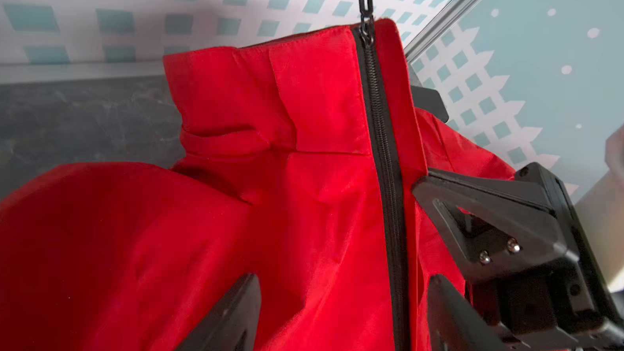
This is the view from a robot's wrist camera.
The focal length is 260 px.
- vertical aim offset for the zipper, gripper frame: Up: 2.7 centimetres
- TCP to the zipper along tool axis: 9.5 centimetres
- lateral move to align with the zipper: Right: 2.4 centimetres
